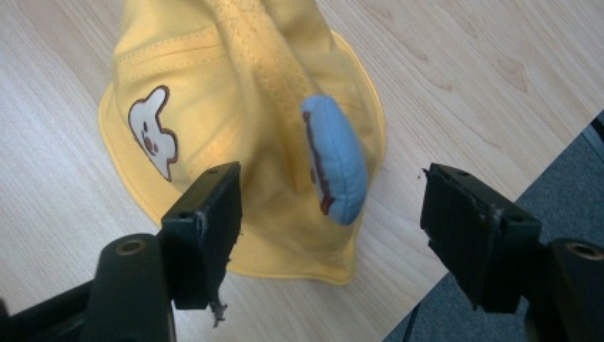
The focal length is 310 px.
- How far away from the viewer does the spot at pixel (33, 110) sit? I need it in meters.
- 0.208 m.
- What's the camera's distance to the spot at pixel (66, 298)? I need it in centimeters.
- 6.1 cm.
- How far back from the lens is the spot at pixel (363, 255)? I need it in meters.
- 0.231 m.
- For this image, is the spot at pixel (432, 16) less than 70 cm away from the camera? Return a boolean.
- True
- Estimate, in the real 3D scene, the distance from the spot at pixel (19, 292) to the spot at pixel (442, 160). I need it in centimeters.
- 31.0 cm.
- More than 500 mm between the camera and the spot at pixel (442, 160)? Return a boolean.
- False
